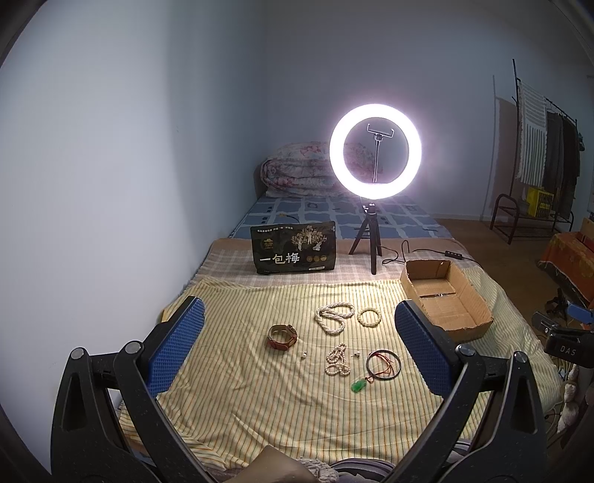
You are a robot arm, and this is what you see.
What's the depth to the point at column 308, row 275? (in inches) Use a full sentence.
The point at column 308, row 275 appears at a camera distance of 25.8 in.
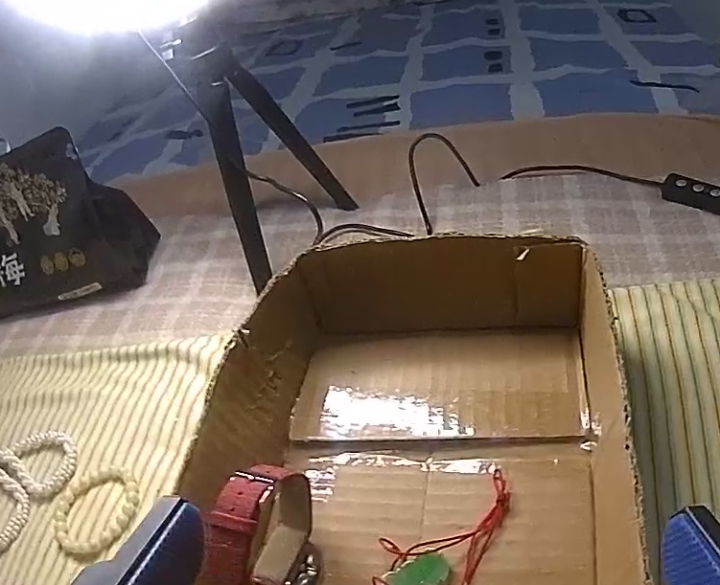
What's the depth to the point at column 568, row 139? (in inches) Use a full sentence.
The point at column 568, row 139 appears at a camera distance of 19.2 in.
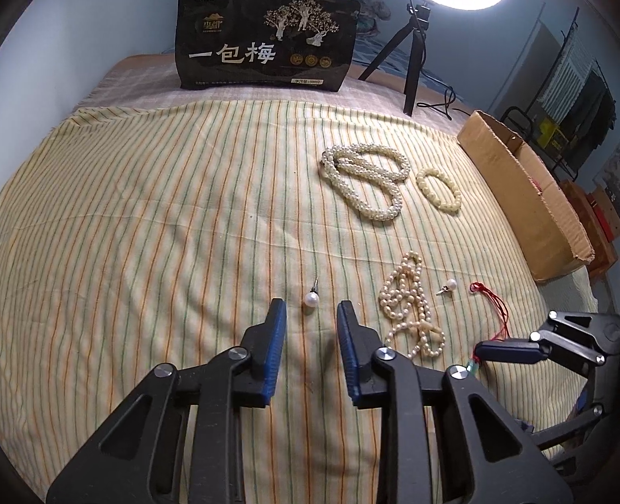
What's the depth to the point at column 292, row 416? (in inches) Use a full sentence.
The point at column 292, row 416 appears at a camera distance of 4.1 in.
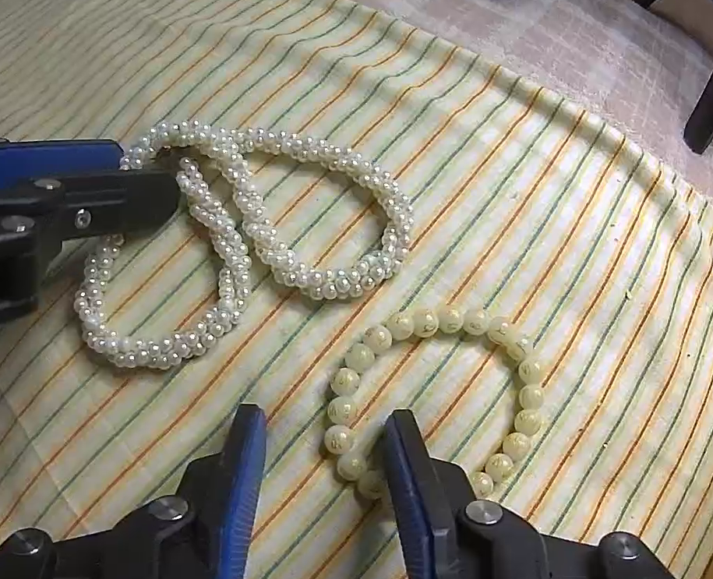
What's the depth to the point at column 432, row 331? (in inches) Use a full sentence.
The point at column 432, row 331 appears at a camera distance of 5.2 in.
